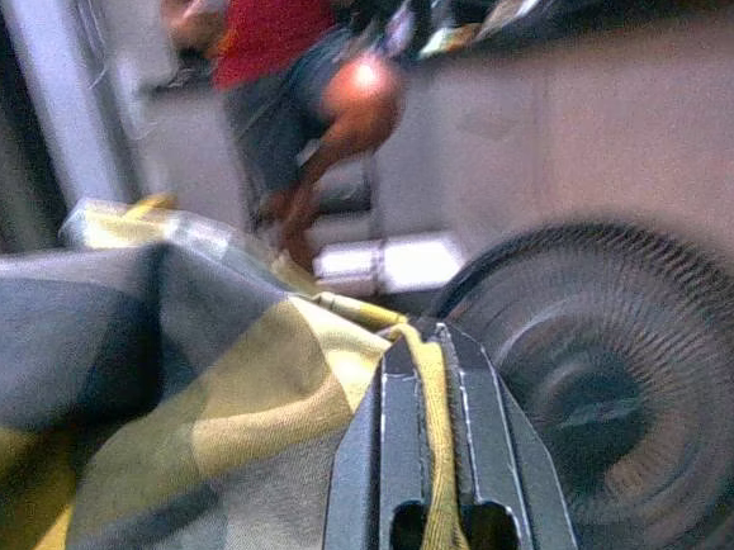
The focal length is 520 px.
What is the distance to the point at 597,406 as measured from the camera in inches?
17.39

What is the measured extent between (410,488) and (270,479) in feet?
0.15

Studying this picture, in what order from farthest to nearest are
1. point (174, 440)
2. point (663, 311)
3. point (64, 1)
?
point (64, 1) > point (663, 311) > point (174, 440)

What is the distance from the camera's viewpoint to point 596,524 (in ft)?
1.47

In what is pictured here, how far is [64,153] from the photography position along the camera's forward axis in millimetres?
990

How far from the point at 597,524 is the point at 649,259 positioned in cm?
23.7

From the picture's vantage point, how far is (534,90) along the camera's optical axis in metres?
1.12

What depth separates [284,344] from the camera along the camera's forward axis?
0.397ft

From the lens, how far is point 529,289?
0.47 metres

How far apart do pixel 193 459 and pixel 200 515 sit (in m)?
0.01

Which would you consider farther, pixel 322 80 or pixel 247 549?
pixel 322 80

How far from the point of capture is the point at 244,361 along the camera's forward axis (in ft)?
0.41

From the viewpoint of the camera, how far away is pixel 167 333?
12.7 centimetres

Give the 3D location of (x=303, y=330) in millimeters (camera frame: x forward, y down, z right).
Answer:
(120, 13, -15)

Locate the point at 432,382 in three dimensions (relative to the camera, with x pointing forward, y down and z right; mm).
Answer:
(89, 19, 11)

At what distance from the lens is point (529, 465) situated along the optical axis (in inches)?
2.96

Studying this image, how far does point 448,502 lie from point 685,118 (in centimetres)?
72.6

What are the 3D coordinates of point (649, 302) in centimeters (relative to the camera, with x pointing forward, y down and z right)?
(45.9, 2.4, 25.0)

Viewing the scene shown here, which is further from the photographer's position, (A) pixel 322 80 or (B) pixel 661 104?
(A) pixel 322 80

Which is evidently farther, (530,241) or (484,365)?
(530,241)

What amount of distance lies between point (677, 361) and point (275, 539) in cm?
45.1

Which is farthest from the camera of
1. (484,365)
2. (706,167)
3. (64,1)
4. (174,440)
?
(64,1)

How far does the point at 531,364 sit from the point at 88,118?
1.05 metres
